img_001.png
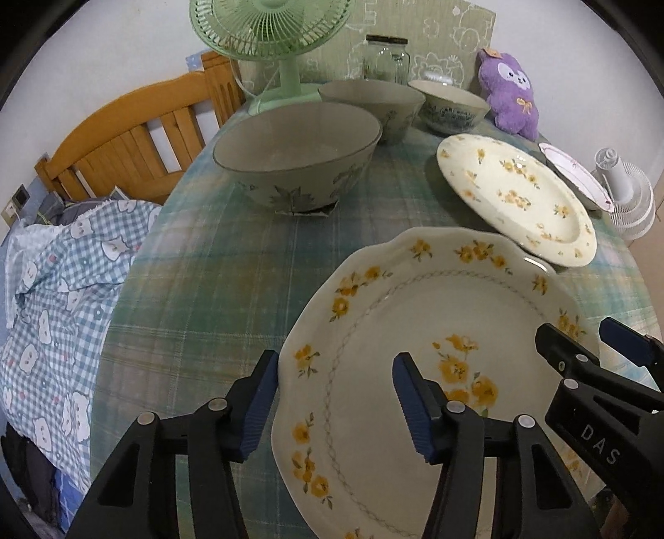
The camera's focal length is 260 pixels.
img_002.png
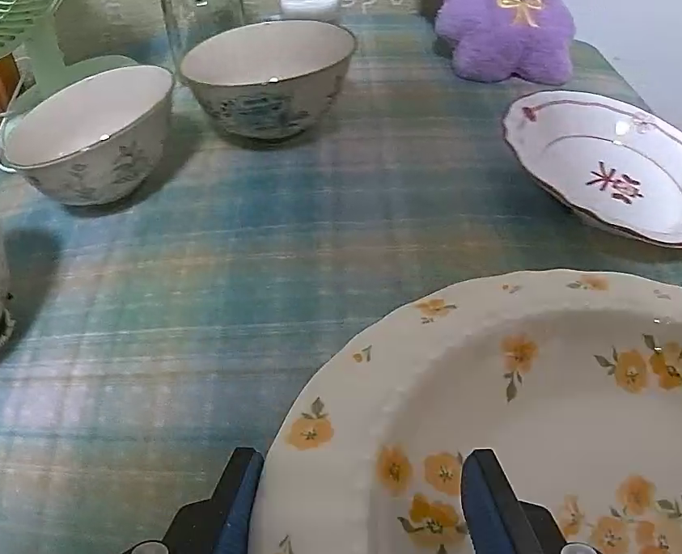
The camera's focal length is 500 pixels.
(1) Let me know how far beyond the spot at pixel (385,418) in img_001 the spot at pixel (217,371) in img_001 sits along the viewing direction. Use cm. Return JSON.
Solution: {"answer_cm": 2.4}
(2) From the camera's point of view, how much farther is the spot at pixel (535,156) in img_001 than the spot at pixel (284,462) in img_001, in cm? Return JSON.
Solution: {"answer_cm": 21.4}
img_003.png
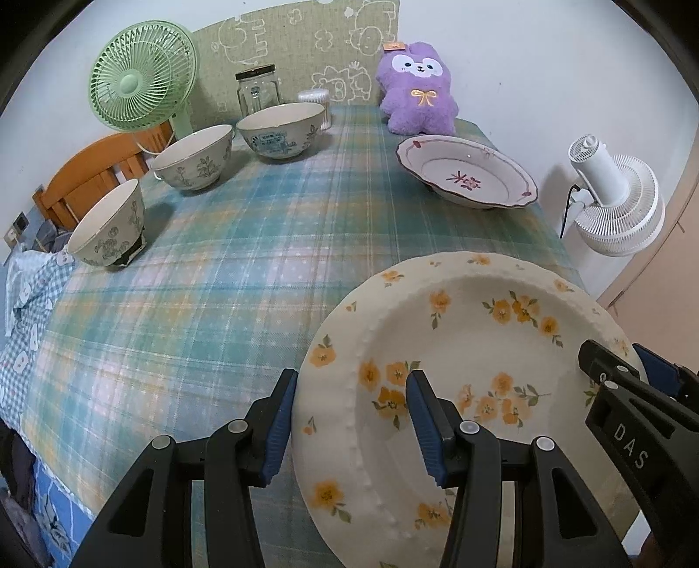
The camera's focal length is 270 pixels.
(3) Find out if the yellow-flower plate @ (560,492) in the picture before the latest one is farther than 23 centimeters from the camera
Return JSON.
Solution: {"answer": false}
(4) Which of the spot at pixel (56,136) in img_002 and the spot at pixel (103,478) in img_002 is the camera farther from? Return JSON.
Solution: {"answer": "spot at pixel (56,136) in img_002"}
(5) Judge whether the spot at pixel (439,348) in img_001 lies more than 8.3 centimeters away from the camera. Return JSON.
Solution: {"answer": true}
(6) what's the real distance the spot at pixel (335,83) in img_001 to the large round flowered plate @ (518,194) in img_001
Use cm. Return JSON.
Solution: {"answer_cm": 26.4}
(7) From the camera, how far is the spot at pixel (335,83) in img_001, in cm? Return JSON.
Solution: {"answer_cm": 24.9}
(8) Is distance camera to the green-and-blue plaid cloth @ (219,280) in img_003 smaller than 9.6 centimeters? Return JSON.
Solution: {"answer": false}
